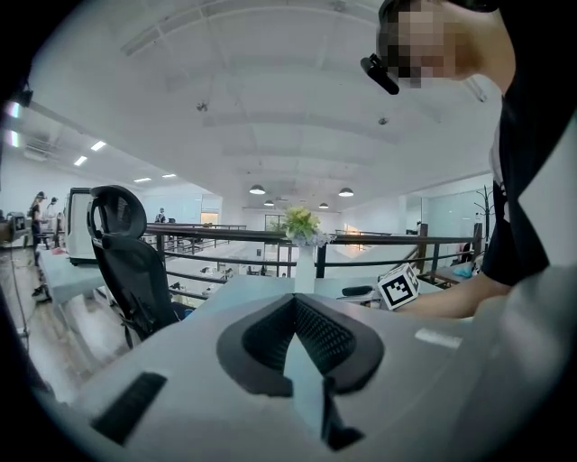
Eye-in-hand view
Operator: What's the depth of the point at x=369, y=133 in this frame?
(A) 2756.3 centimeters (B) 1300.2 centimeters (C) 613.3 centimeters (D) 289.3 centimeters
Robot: (D)
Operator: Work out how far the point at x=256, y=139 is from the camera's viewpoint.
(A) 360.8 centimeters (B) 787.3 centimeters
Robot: (A)
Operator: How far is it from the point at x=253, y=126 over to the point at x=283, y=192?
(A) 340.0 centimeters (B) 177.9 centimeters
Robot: (A)
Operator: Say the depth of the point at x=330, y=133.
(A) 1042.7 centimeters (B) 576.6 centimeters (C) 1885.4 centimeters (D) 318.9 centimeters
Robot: (D)
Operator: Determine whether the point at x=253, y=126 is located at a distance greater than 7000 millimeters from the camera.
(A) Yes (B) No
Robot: (B)
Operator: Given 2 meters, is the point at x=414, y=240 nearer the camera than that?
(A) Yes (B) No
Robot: (A)
